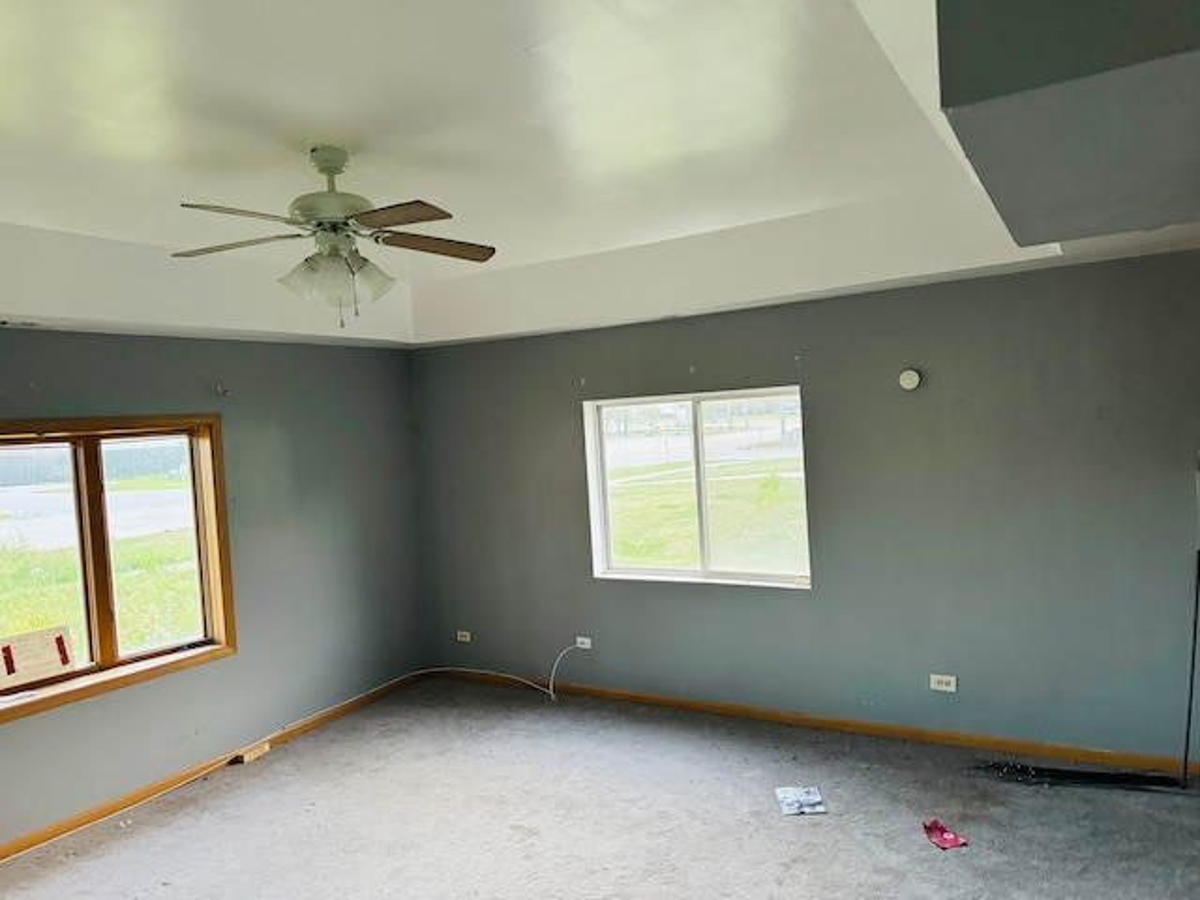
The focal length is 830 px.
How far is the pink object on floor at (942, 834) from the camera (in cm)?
337.5
